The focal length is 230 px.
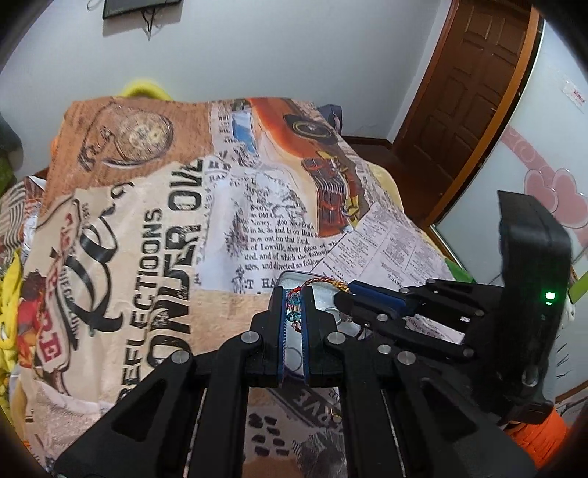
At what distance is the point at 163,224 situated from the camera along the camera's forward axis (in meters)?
0.22

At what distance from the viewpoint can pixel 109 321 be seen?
141 mm

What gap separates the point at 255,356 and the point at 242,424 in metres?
0.03

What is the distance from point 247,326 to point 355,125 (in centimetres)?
192.5

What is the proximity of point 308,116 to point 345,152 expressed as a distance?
0.625 feet

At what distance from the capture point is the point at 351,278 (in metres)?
0.25

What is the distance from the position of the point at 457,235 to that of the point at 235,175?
1261mm

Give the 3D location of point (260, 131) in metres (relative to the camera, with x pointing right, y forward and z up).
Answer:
(-0.085, 0.513, 0.260)

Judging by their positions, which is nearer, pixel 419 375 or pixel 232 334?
pixel 419 375

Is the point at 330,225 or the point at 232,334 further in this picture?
the point at 330,225

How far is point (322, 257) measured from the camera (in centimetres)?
26.4

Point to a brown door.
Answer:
(474, 110)

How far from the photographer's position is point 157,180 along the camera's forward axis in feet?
0.78

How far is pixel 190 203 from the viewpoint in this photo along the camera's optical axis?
243 mm

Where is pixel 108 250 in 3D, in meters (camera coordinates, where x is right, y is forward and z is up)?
(-0.206, 0.187, -0.015)

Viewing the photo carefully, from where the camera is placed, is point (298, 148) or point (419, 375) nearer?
point (419, 375)

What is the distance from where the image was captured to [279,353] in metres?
0.07

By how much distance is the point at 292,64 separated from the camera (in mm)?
1080
